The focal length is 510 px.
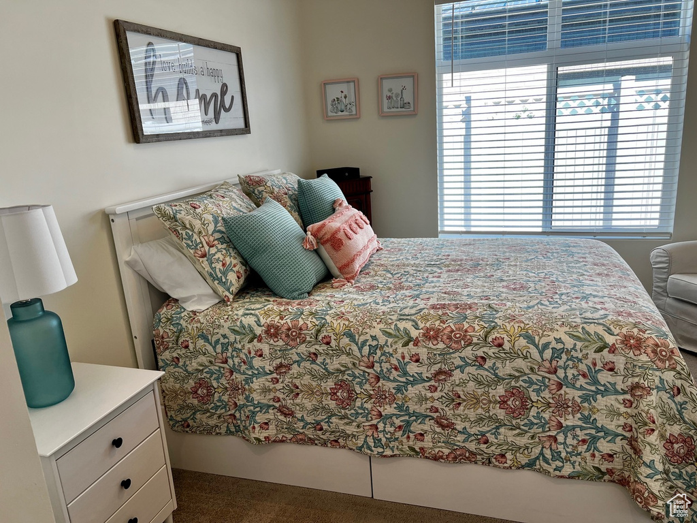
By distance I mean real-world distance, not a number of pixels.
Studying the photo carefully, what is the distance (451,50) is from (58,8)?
8.38ft

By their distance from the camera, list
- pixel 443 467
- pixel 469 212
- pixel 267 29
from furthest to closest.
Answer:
pixel 469 212
pixel 267 29
pixel 443 467

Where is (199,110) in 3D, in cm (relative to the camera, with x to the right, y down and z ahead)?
(-74, -75, 257)

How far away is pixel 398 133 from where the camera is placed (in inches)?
148

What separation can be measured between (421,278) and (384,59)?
2066mm

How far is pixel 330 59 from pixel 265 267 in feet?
7.41

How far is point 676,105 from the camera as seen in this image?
10.7ft

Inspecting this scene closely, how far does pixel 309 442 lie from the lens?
6.20 feet

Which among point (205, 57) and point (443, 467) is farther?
point (205, 57)

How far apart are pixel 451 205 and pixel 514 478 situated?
248cm

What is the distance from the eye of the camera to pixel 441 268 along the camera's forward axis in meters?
2.40

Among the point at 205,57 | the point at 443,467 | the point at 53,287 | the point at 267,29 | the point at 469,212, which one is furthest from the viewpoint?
the point at 469,212

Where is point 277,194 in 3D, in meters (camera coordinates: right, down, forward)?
(-0.36, -0.34, 2.60)

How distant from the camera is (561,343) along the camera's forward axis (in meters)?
1.59

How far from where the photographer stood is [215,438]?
2.04 m

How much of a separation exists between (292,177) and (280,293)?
99 cm

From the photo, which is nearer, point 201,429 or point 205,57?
point 201,429

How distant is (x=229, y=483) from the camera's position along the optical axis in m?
2.06

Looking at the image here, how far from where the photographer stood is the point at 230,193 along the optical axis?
239 centimetres

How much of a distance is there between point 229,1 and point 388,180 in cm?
163

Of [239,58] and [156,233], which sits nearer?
[156,233]

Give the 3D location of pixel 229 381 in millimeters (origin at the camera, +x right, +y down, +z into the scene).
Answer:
(-450, 450, 1932)

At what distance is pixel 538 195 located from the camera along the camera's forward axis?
369 cm
